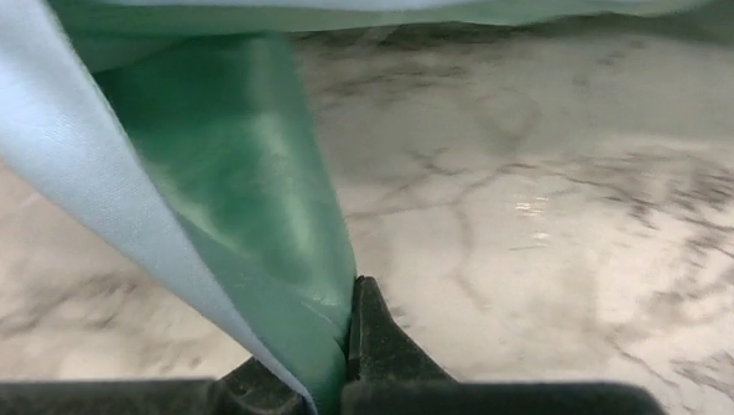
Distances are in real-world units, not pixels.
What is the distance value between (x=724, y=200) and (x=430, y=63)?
0.17 meters

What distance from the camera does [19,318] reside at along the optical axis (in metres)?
0.28

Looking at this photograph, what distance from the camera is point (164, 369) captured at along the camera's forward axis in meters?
0.27

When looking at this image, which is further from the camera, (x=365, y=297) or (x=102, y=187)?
(x=365, y=297)

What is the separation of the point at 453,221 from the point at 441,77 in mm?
76

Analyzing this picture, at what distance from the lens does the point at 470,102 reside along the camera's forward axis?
0.922 ft

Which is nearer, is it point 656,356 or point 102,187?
point 102,187

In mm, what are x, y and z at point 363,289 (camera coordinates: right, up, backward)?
(-1, -20, -128)

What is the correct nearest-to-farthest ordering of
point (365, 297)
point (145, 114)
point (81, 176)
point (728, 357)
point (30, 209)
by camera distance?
point (81, 176) < point (365, 297) < point (145, 114) < point (728, 357) < point (30, 209)

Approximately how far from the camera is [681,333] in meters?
0.26

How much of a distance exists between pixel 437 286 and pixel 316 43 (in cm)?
14.4

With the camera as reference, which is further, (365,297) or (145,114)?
(145,114)

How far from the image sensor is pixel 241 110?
21.5 cm

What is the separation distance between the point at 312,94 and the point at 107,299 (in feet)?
0.50

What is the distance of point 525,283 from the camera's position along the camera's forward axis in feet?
0.88

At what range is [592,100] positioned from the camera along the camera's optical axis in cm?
27.7

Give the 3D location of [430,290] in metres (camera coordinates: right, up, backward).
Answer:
(0.032, -0.042, -0.269)

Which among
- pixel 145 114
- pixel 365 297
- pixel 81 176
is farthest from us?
pixel 145 114

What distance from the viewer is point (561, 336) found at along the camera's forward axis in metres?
0.26

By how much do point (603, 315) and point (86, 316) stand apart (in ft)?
0.87

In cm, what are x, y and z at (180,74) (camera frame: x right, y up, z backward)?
(-7.6, 5.4, -22.1)

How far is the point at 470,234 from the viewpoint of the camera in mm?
272

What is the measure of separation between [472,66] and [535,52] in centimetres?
3.4
